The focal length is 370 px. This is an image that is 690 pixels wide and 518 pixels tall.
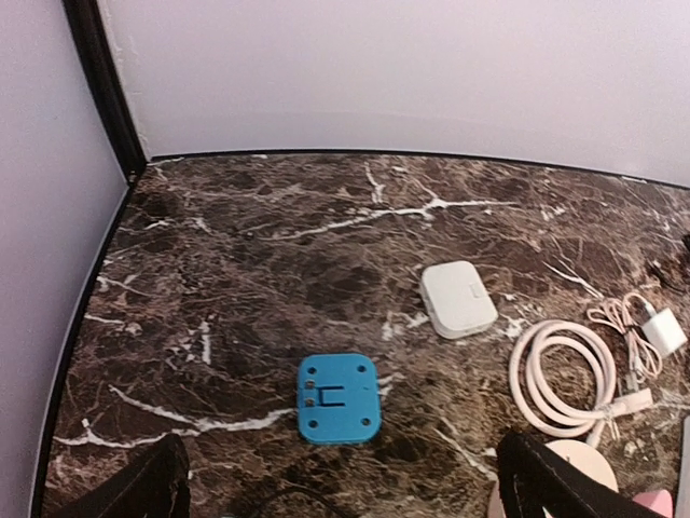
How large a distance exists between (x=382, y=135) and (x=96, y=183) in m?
0.37

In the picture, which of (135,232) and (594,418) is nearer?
(594,418)

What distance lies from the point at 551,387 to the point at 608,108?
0.40m

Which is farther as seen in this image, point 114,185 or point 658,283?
point 114,185

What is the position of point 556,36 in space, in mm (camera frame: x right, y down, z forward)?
(262, -265, 327)

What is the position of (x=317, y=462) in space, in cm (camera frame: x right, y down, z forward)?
(-1.3, 14.0, 23.1)

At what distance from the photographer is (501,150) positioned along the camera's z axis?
46.5cm

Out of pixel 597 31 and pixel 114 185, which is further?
pixel 114 185

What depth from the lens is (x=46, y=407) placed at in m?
0.26

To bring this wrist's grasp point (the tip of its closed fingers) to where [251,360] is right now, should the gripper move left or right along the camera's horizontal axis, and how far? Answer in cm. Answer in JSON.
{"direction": "left", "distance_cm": 6.8}

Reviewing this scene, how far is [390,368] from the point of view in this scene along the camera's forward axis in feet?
0.91

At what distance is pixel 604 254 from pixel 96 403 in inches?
21.15

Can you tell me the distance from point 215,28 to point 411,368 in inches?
15.40

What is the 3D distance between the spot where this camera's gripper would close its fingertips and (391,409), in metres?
0.18

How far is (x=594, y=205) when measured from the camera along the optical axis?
40.7 centimetres

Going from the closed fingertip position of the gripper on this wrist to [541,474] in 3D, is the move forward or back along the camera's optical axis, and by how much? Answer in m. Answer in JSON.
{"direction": "back", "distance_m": 0.025}

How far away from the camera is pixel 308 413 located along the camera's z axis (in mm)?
238

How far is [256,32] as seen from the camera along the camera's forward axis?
0.34 metres

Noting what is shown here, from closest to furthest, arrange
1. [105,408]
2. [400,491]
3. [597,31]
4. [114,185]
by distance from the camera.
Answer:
[400,491] → [105,408] → [597,31] → [114,185]

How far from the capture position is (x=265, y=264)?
13.18 inches

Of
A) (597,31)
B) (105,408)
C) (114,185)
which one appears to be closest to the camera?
(105,408)

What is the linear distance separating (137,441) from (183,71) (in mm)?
388

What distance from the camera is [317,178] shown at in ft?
1.34

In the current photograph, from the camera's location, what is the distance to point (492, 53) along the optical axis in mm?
357

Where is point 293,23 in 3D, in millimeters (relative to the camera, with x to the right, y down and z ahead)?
(-44, -252, 337)

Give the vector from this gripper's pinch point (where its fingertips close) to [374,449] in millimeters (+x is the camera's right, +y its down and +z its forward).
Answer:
(25, 79, 145)

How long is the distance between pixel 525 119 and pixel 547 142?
5.9 cm
